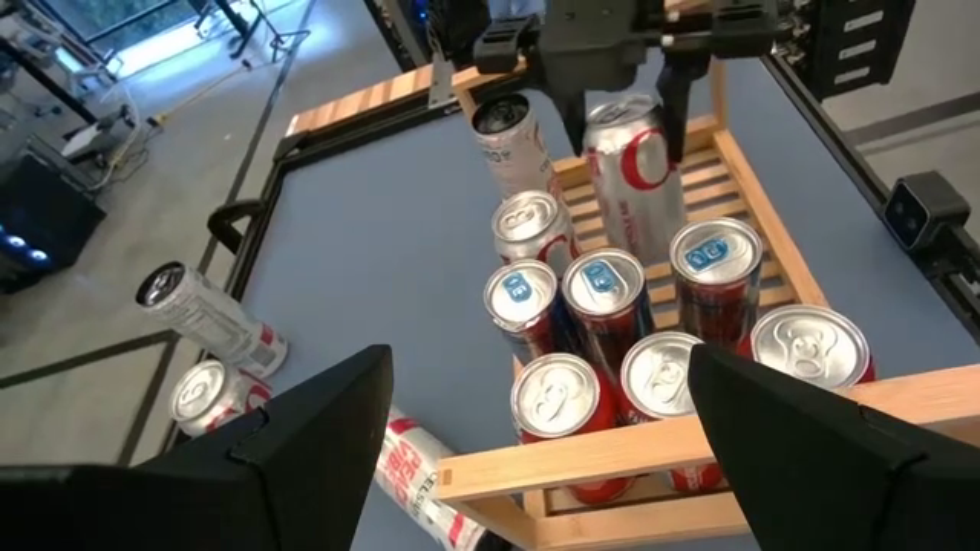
the silver can at 219,392 lateral offset from the gripper axis: 24.2 cm left
fingertip-to-silver-topped can at 715,247 lateral offset: 12.6 cm right
the silver can at 219,392 distance along gripper axis: 26.0 cm
